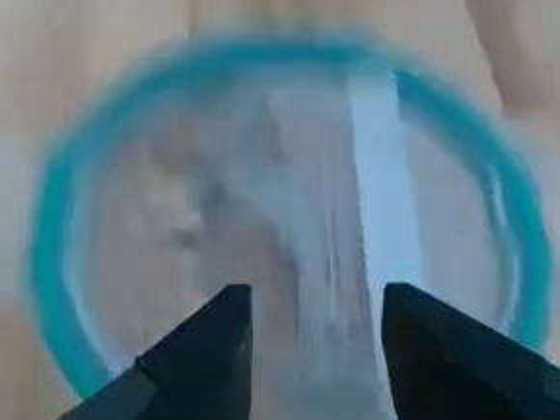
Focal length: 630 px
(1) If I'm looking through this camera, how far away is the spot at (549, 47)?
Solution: I'd estimate 29.6 centimetres.
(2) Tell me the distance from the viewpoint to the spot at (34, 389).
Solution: It's roughly 19.9 centimetres from the lens.
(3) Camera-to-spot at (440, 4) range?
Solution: The depth is 30.2 centimetres.
